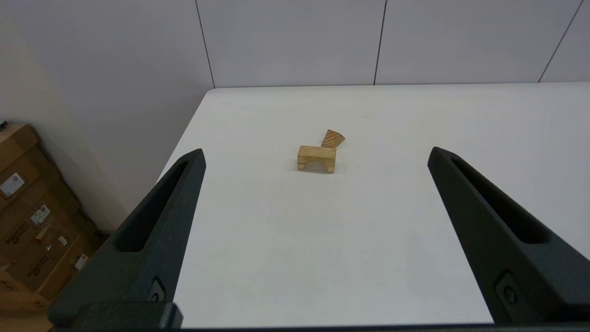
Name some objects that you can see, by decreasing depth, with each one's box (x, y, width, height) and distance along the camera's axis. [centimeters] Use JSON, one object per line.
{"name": "brown cardboard box", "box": [0, 181, 79, 80], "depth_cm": 100.3}
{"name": "brown cardboard box", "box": [0, 291, 51, 22], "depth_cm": 97.2}
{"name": "brown cardboard box", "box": [0, 221, 80, 70], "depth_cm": 94.6}
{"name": "brown cardboard box", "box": [0, 147, 50, 64], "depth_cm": 87.1}
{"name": "brown cardboard box", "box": [0, 124, 38, 47], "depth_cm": 86.0}
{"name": "wooden wedge block", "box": [321, 130, 24, 18], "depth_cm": 53.6}
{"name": "wooden wedge block", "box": [297, 145, 39, 28], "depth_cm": 47.8}

